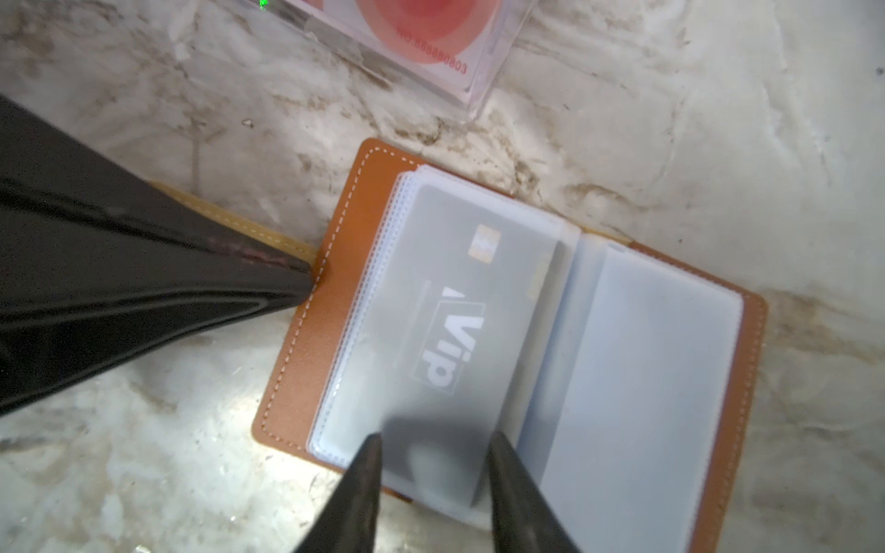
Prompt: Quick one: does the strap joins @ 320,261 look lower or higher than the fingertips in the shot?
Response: higher

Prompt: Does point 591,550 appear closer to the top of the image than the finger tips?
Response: no

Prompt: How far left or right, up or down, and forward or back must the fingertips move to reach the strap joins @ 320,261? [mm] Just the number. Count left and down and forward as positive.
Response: (+38, -43, +36)

